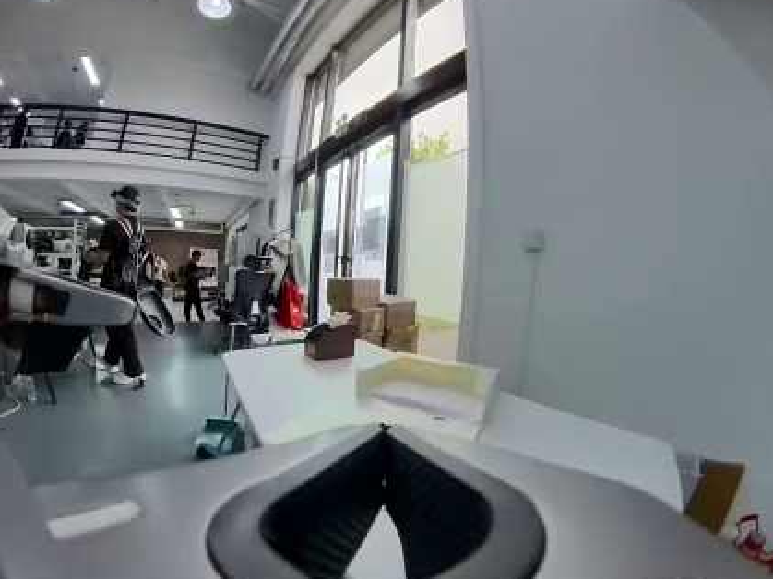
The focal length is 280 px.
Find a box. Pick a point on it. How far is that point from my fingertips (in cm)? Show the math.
Where the fingertips would meet: pixel (367, 418), depth ≈ 10.7 cm
Box: pixel (342, 292), depth ≈ 159.8 cm
Forward = object depth − fingertip depth = 159.8 − 10.7 = 149.1 cm
Right of the fingertips ≈ -23.9 cm
Down from the fingertips ≈ -2.9 cm
Distance = √(forward² + right² + down²) = √(149.1² + (-23.9)² + (-2.9)²) = 151.0 cm
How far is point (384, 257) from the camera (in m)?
2.50
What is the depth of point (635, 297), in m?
0.82
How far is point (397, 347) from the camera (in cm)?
178.7
